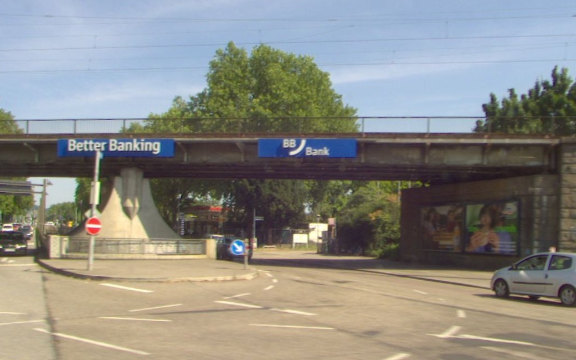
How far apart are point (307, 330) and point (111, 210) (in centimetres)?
2350

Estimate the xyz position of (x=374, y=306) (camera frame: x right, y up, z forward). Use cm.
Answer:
(199, -277, 1221)

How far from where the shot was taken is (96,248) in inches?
1026

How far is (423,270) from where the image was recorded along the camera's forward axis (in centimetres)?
2703

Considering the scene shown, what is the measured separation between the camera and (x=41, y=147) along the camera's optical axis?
31.9 m

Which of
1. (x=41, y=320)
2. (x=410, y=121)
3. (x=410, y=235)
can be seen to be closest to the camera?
(x=41, y=320)

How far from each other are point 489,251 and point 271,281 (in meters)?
14.6

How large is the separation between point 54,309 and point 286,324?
4954 millimetres

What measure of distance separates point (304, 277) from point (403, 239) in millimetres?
16062

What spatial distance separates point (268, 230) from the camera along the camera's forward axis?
190ft

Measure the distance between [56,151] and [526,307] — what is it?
27.0 m

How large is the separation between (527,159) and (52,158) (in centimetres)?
2574

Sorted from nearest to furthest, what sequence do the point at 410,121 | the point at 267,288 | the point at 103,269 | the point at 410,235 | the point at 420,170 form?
the point at 267,288 < the point at 103,269 < the point at 410,121 < the point at 420,170 < the point at 410,235

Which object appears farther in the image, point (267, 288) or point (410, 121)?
point (410, 121)

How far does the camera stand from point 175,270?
64.5 feet

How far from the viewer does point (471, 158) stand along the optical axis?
27.4 m

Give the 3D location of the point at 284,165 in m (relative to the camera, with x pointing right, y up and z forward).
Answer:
(-0.16, 0.80, 32.72)

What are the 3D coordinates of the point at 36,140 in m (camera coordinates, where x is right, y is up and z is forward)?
(-13.97, 2.05, 30.85)

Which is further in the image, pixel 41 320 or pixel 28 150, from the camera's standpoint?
pixel 28 150

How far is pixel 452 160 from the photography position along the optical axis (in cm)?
2758

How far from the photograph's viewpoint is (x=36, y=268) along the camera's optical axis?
2192 cm

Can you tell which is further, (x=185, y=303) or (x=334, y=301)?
(x=334, y=301)

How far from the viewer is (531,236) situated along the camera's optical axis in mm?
25995
